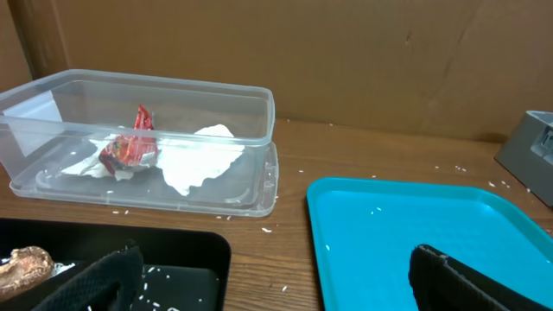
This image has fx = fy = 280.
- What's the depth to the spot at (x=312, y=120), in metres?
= 0.626
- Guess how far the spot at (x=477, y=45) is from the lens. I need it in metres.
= 0.535
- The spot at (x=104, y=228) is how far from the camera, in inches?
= 10.0
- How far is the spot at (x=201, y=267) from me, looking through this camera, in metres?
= 0.272
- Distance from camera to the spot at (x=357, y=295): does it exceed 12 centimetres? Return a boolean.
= True
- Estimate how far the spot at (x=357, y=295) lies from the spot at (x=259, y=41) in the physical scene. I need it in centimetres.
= 46.5
